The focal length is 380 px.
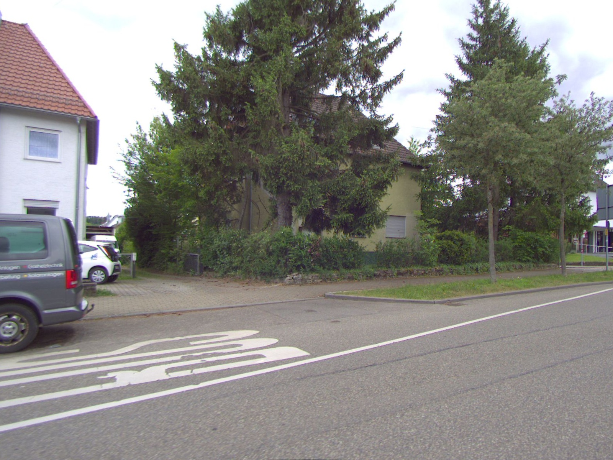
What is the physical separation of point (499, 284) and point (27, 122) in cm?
1837

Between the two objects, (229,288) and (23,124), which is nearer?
(229,288)

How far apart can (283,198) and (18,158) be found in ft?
34.2

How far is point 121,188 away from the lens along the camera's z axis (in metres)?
24.5

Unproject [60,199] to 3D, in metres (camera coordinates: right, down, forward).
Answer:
(-10.05, -1.20, 15.56)

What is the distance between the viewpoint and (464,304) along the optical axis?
9.04 m

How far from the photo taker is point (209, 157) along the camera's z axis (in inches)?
524

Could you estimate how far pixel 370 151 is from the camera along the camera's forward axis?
15.3m

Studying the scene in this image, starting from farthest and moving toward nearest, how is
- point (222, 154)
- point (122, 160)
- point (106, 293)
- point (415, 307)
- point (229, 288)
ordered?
point (122, 160) > point (222, 154) > point (229, 288) > point (106, 293) > point (415, 307)

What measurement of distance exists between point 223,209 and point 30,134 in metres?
8.08

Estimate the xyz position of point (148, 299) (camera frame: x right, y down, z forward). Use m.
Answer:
(-3.88, 1.64, 9.31)

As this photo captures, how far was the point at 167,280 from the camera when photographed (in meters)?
14.2

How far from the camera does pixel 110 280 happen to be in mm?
13787

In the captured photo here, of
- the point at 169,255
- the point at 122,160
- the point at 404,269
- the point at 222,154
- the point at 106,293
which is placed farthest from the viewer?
the point at 122,160

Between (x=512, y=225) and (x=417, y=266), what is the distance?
7.68 m

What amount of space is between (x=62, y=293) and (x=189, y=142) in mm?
8615

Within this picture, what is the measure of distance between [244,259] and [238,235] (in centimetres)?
91

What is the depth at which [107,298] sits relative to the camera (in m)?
9.16

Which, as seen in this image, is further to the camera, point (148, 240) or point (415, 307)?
point (148, 240)

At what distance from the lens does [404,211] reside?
1019 inches

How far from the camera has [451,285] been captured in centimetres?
1157

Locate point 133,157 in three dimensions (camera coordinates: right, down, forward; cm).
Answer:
(-1061, -429, 2328)

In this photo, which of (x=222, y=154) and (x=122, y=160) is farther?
(x=122, y=160)
